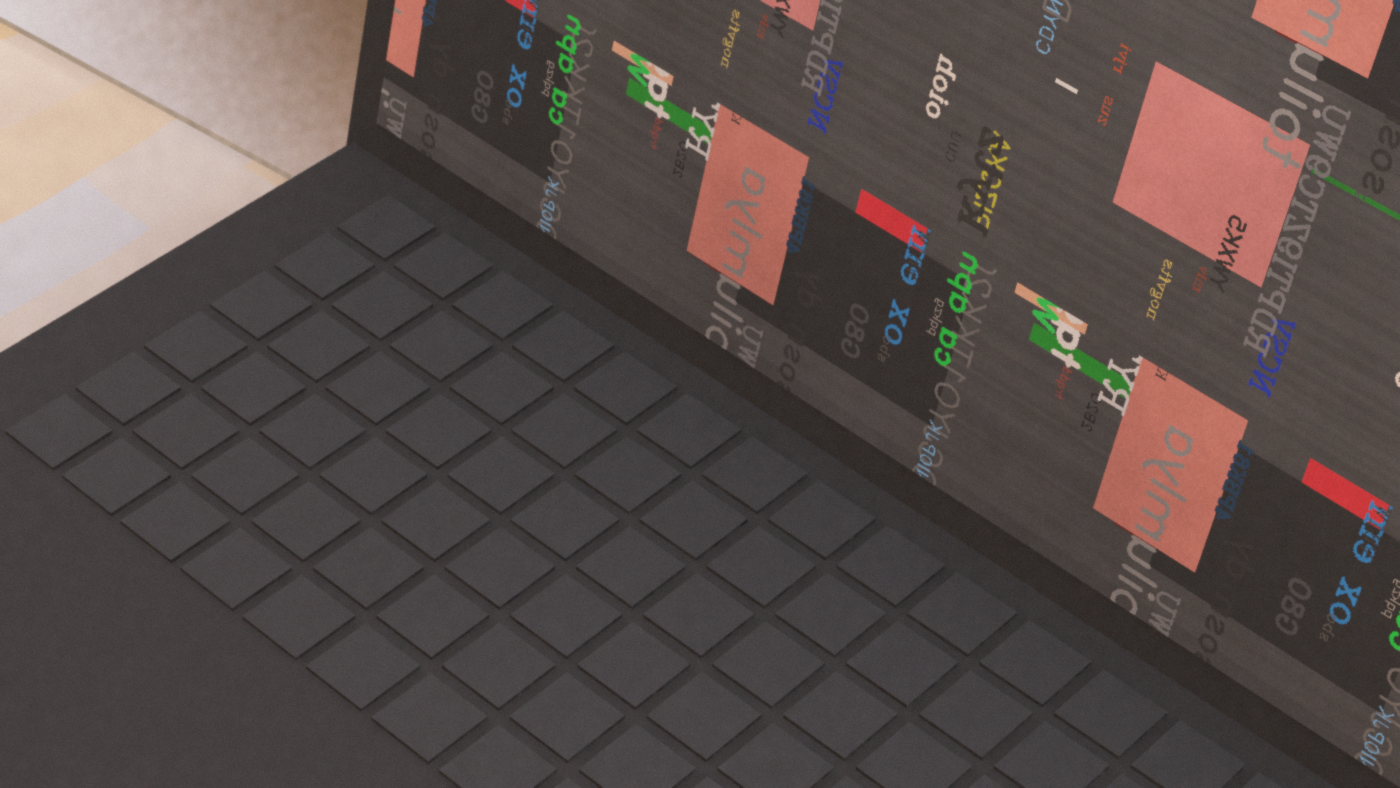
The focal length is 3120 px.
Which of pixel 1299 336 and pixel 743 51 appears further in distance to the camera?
pixel 743 51

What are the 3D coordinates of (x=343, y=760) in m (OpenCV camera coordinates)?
(-0.069, 0.071, 0.603)

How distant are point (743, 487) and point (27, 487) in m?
0.15

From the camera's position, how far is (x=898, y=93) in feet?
2.05

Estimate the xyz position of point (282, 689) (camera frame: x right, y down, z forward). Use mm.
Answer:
(-82, 58, 615)

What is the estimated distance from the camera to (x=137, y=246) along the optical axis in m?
0.73

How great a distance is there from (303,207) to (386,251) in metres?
0.03

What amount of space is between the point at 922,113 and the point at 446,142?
0.461ft

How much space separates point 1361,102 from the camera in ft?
1.82

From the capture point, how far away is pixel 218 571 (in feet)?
2.09

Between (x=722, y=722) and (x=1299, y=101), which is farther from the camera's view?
(x=722, y=722)

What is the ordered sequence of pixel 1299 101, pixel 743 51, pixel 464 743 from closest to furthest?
pixel 1299 101
pixel 464 743
pixel 743 51

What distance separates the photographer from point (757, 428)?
67.4 cm

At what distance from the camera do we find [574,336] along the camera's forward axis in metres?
0.69

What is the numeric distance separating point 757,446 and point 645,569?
0.04 meters

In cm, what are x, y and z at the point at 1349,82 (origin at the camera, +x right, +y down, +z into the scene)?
(11.5, -5.5, 55.5)

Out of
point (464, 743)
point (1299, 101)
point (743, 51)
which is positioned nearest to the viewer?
point (1299, 101)

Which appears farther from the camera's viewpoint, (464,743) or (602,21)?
(602,21)

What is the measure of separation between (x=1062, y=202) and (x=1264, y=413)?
5.7 centimetres

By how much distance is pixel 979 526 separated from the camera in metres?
0.65

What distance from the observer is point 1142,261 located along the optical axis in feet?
1.96

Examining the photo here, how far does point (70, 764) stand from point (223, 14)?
25.7 centimetres

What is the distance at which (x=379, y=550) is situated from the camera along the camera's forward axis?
642 millimetres
